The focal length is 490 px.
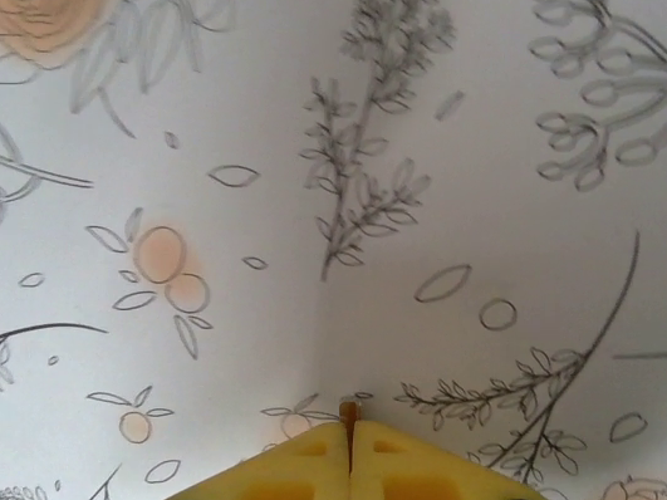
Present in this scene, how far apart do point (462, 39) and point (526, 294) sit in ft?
0.147

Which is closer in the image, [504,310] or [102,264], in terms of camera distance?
[504,310]

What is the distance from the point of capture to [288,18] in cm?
8.9

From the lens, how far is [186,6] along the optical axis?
0.306ft

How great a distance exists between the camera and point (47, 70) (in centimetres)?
10.4

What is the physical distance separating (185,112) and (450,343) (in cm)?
6.8

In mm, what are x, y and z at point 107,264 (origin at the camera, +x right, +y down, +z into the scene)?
(-50, 3, 108)

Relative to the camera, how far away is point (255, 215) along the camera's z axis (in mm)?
97

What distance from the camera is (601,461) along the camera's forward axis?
0.087 m

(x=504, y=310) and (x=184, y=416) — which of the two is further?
(x=184, y=416)

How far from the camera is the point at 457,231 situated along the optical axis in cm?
8.7

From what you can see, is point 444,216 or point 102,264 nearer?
point 444,216

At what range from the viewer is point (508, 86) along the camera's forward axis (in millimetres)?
81

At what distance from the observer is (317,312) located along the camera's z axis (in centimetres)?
9.7

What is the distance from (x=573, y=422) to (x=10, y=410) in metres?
0.130

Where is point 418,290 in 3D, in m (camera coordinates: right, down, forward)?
(0.016, 0.008, 0.091)

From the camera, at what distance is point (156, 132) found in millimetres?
99

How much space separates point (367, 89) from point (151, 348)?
0.072 meters

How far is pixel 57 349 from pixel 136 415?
25 millimetres

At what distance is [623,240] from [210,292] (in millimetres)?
78

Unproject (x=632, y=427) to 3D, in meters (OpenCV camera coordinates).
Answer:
(0.053, 0.032, 0.085)
